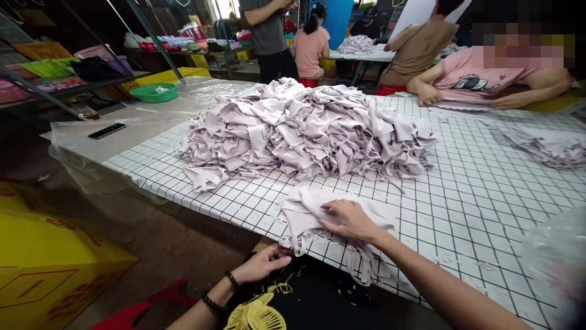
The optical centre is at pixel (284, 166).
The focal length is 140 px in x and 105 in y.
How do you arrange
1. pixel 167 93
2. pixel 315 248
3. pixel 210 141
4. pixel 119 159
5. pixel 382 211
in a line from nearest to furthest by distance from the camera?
pixel 315 248 → pixel 382 211 → pixel 210 141 → pixel 119 159 → pixel 167 93

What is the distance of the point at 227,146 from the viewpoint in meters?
0.485

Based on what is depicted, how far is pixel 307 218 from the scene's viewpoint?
389 mm

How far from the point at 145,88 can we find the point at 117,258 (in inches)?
59.77

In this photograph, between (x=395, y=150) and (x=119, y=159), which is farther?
(x=119, y=159)

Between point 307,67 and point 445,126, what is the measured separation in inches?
76.03

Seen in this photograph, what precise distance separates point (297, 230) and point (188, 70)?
2230 mm

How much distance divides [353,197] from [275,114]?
43.1cm

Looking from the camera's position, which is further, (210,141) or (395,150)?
(210,141)

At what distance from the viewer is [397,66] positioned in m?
1.435

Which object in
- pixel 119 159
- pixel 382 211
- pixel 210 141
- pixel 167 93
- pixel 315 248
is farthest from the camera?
pixel 167 93

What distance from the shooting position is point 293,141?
0.451m

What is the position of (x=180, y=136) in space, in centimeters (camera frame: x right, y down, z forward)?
(-51.3, -19.8, 71.3)

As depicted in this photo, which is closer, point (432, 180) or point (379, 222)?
point (379, 222)

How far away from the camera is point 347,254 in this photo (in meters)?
0.339

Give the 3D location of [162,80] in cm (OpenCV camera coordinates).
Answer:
(-131.7, -124.2, 156.1)

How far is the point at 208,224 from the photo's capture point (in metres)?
1.098

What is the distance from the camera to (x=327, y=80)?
263.0 centimetres

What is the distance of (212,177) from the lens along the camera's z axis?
485 millimetres

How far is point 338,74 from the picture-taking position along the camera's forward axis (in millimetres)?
2626

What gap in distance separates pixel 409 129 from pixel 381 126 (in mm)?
91

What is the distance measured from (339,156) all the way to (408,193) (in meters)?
0.266

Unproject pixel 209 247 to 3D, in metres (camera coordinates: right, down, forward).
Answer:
(-0.512, 0.747, 0.988)
